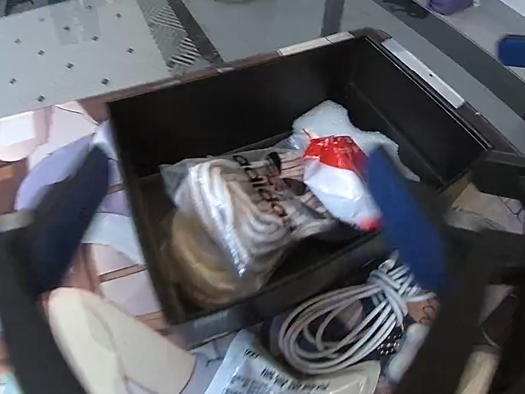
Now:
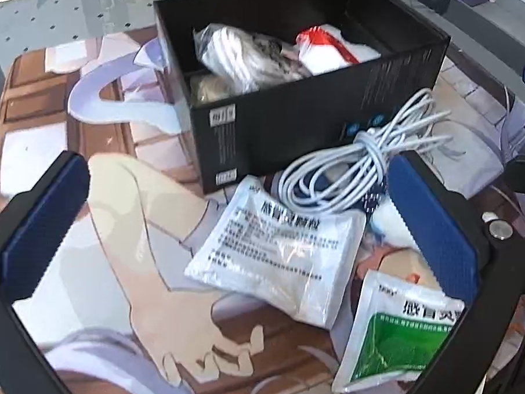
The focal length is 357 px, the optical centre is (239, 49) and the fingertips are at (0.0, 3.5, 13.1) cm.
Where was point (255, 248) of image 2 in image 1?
out of view
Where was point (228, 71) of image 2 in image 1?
[214, 236]
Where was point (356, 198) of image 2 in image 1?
[371, 349]
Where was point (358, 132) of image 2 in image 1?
[374, 268]
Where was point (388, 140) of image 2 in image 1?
[410, 290]
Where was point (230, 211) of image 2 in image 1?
[224, 376]
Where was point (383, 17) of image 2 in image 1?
[400, 94]
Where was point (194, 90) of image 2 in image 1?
[164, 243]
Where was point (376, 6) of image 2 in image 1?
[391, 77]
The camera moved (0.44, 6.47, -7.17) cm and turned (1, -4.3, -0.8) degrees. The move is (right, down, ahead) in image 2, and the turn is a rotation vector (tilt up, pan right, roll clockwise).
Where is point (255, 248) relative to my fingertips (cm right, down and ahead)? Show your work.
Match in image 1: out of view, so can't triangulate
Depth by eye ~ 16.7 cm
Right of the camera ~ 0.9 cm
Down from the camera ~ 10.4 cm
From the fingertips = (right, down, depth) - fingertips = (0.9, 10.4, 16.7) - (0.0, 3.5, 13.1) = (0.9, 6.9, 3.6) cm
Would closing now pinch that exact spot? no
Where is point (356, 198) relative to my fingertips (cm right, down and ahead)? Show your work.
Match in image 1: (371, 349)
Lens distortion: too large to triangulate
Depth by eye ~ 18.3 cm
Right of the camera ~ 6.7 cm
Down from the camera ~ 8.5 cm
From the fingertips = (right, down, depth) - fingertips = (6.7, 8.5, 18.3) - (0.0, 3.5, 13.1) = (6.7, 5.0, 5.2) cm
Would closing now pinch that exact spot? no
